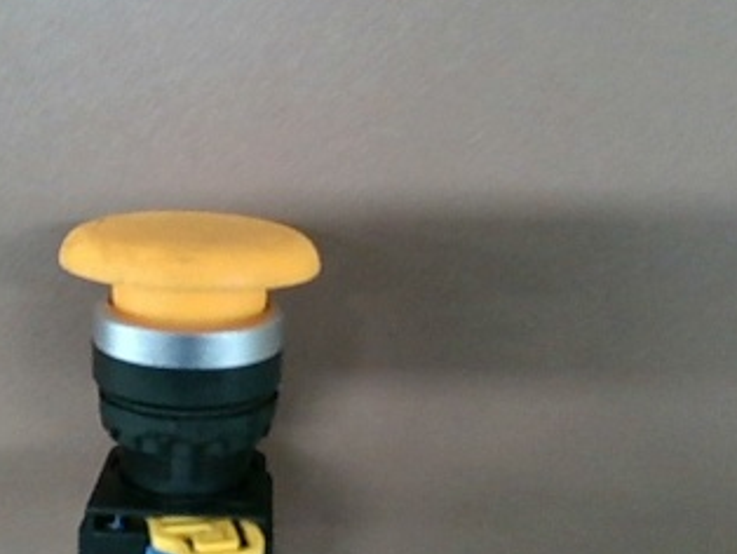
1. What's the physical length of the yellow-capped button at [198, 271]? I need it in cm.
3.7 cm
